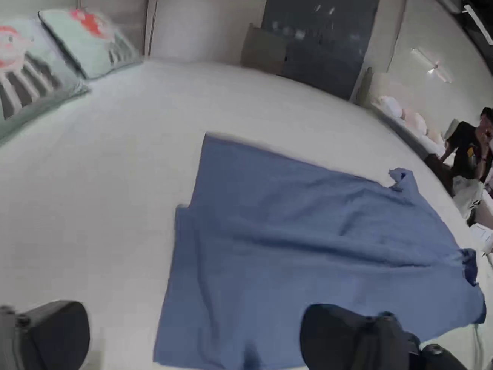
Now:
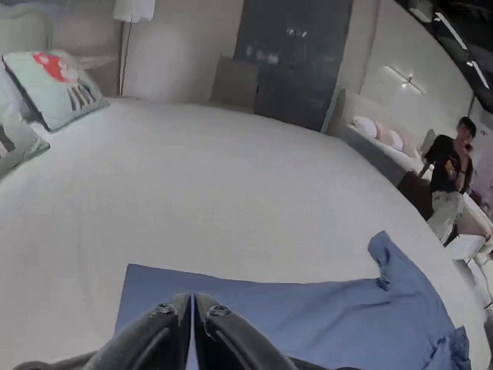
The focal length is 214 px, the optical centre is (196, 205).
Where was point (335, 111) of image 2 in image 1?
[361, 87]
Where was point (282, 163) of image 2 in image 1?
[316, 118]
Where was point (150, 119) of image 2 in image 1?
[187, 74]
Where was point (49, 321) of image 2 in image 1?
[107, 217]
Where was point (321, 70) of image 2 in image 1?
[349, 47]
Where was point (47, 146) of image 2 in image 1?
[88, 90]
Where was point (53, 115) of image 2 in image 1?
[91, 65]
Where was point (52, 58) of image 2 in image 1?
[88, 16]
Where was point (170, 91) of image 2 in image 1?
[197, 59]
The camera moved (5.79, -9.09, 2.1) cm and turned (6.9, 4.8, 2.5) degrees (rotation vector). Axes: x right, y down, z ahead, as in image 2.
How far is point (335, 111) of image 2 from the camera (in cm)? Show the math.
Match in image 1: (361, 87)
Lens distortion: too large to triangulate
Depth by eye ≈ 237.8 cm
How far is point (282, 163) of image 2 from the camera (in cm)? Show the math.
Match in image 1: (316, 118)
Lens distortion: too large to triangulate
Depth by eye ≈ 62.7 cm
